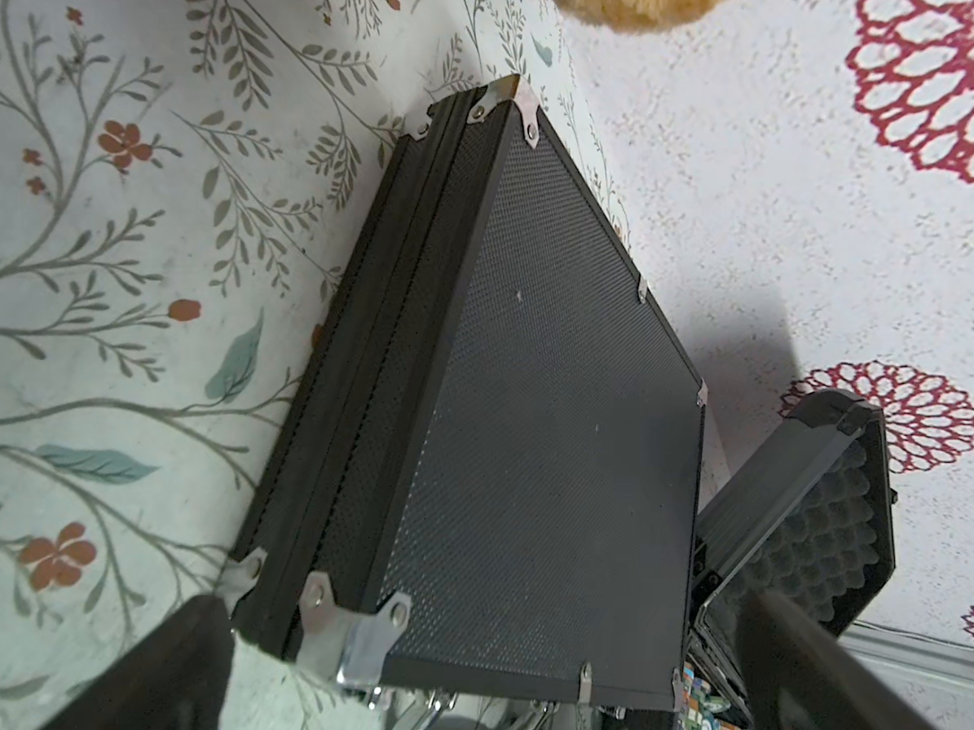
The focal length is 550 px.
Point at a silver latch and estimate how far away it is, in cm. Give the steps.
Pixel: (349, 638)
Edge pixels: (301, 621), (392, 646)
Apparent size = sqrt((392 - 301)^2 + (646 - 621)^2) = 94 px
Real size ≈ 2.4 cm
Depth = focal length * real size / apparent size = 550 * 2.4 / 94 = 14.0 cm
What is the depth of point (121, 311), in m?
0.149
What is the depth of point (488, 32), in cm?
29.4
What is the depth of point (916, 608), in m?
0.755
